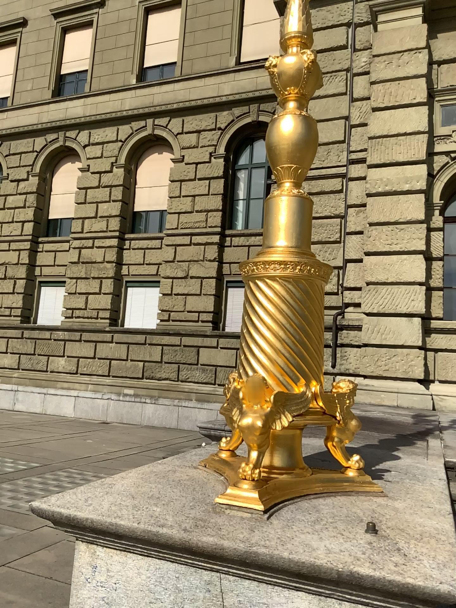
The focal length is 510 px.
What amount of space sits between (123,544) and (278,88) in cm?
206

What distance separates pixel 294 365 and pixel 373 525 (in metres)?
0.67

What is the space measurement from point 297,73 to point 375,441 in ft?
7.44

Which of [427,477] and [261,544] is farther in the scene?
[427,477]

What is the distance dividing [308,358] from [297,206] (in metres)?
0.66

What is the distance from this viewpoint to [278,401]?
6.58 feet

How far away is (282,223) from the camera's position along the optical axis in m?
2.22

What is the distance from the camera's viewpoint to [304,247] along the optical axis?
2236 millimetres

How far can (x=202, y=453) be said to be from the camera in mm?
2686

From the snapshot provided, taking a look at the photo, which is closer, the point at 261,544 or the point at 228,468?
the point at 261,544

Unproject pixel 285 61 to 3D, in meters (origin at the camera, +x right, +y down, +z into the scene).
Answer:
(0.28, -1.13, 2.42)

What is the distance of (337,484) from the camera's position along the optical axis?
6.95 feet

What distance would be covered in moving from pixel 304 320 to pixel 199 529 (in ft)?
3.09

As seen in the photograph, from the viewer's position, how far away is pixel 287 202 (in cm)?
221

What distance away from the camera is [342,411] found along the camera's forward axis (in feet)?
7.50

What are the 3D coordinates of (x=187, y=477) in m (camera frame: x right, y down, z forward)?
(-0.17, 0.79, 2.22)

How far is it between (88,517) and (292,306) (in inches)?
44.4

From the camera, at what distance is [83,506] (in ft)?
6.00

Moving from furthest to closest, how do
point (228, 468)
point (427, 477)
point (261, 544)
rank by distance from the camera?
point (427, 477) → point (228, 468) → point (261, 544)

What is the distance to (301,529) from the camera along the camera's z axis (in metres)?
1.64

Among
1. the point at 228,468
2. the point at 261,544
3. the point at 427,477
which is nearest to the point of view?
the point at 261,544

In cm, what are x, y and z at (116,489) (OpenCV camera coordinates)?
(-44, 76, 202)
